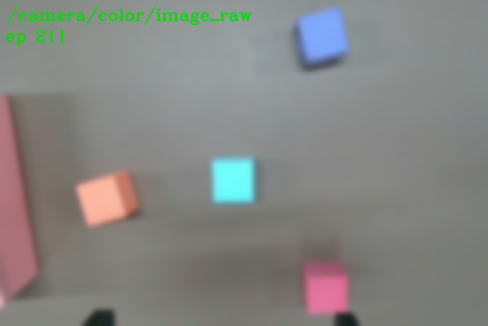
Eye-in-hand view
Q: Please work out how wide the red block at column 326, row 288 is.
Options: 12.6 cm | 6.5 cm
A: 6.5 cm
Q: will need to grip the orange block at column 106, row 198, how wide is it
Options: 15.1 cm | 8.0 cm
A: 8.0 cm
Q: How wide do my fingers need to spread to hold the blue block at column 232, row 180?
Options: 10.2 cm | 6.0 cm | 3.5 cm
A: 6.0 cm
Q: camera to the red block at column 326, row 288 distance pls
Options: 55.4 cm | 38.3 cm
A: 55.4 cm
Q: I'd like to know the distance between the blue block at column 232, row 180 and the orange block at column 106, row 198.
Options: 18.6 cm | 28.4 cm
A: 18.6 cm
